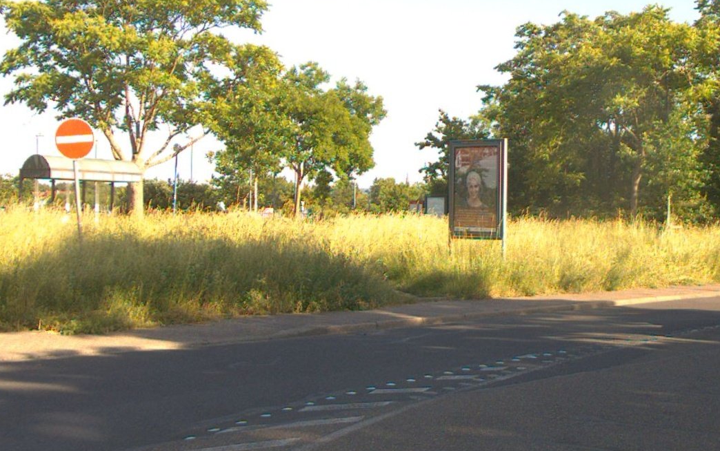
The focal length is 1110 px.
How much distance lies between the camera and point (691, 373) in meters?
11.1

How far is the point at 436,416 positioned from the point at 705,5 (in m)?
49.7

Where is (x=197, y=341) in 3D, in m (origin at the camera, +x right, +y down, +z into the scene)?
(-2.00, 1.37, 14.01)

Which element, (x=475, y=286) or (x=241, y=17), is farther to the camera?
(x=241, y=17)

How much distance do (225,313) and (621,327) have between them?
5.78 m

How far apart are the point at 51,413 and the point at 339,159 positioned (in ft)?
153

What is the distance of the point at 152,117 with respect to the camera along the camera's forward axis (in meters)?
47.7

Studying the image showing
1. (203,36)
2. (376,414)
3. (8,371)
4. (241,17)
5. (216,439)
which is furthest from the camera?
(203,36)

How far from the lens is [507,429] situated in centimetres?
811

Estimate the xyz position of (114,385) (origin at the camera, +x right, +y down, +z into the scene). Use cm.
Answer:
(-218, 136, 1015)

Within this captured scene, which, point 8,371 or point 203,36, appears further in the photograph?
point 203,36

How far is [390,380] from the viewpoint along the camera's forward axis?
34.4 ft

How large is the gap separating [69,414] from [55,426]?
1.13 feet

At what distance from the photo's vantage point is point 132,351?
1309 centimetres

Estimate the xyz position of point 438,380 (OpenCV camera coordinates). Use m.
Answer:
(0.74, 1.40, 10.55)

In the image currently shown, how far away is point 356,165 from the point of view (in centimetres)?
5478

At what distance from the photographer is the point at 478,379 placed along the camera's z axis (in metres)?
10.7

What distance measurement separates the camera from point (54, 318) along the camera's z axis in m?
15.0

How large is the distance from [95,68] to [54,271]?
1163 inches

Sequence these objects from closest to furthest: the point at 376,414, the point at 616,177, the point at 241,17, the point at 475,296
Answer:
1. the point at 376,414
2. the point at 475,296
3. the point at 241,17
4. the point at 616,177

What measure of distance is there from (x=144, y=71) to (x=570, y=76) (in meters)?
17.7

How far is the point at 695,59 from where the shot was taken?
4399cm

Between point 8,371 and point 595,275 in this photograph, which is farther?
point 595,275
